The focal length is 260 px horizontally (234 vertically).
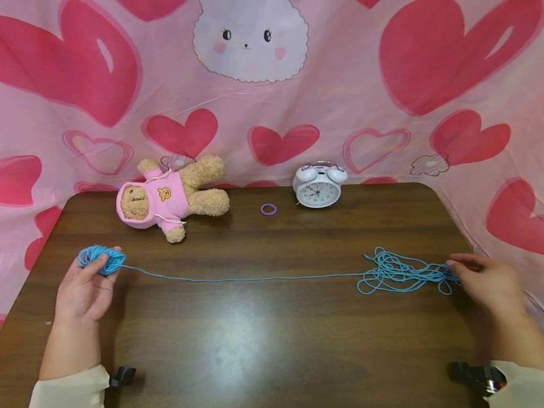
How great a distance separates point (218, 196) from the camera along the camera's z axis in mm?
558

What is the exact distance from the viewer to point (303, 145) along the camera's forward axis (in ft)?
1.938

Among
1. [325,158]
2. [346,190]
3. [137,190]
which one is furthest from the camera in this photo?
[346,190]

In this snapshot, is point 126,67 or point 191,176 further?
point 191,176

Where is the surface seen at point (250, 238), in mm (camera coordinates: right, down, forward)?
(-53, 93, 631)

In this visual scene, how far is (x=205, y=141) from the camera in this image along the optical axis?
0.588 meters

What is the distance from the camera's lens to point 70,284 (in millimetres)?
391

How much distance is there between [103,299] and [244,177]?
16.59 inches

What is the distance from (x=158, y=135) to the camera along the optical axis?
0.538 metres

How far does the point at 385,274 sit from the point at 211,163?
1.499ft

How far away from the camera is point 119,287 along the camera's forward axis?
1.752ft

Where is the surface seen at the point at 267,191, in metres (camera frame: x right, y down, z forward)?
(-0.015, -0.038, 0.735)

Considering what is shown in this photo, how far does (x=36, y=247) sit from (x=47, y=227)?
6.0 cm

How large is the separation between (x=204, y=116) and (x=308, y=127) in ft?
0.696

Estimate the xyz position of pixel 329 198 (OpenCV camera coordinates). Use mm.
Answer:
(138, -16, 667)

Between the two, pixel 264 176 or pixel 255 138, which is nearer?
pixel 255 138

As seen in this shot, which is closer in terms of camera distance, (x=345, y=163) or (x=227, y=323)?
(x=227, y=323)

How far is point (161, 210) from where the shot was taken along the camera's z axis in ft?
1.928

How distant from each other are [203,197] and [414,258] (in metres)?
0.485

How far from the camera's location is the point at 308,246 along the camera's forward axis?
2.057 feet

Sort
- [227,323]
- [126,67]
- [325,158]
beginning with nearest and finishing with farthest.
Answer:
1. [126,67]
2. [227,323]
3. [325,158]

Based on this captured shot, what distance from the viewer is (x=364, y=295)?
1.837 feet

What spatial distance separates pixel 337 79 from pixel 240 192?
15.21 inches
